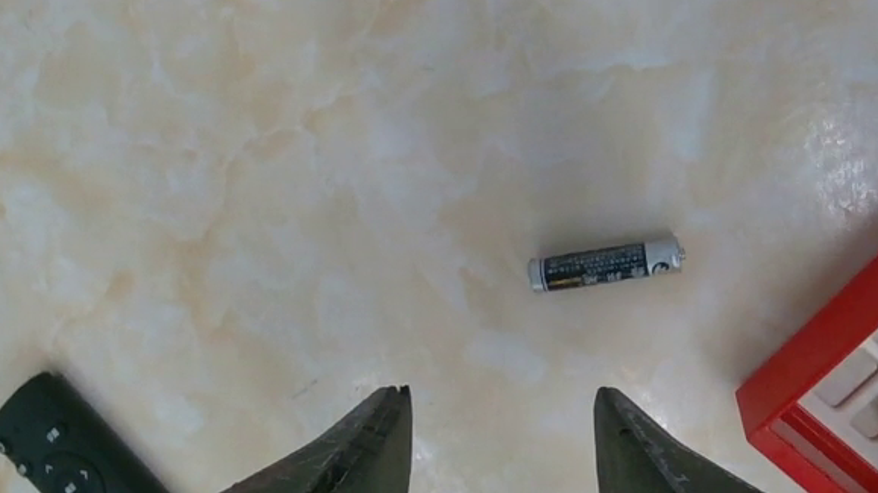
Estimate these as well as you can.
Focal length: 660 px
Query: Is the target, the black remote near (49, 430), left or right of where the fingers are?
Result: Left, I think.
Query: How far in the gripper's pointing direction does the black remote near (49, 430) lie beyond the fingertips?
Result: Around 0.040 metres forward.
